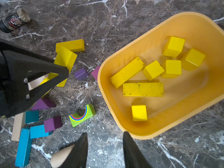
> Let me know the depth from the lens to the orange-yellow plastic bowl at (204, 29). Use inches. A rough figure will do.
8in.
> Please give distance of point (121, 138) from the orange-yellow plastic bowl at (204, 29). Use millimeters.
279mm.
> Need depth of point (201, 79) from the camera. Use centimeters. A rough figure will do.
23cm.
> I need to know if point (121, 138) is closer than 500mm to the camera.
Yes.
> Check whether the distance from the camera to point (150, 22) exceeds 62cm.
No.
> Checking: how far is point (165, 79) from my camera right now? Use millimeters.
241mm.
